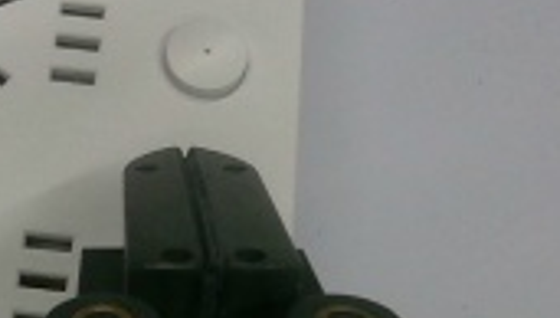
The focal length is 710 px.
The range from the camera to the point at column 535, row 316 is 158 millimetres.
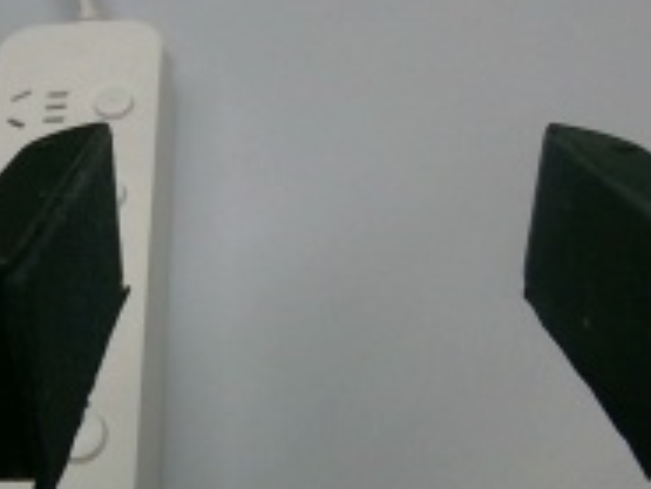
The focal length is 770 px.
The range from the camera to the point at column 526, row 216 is 294 millimetres.
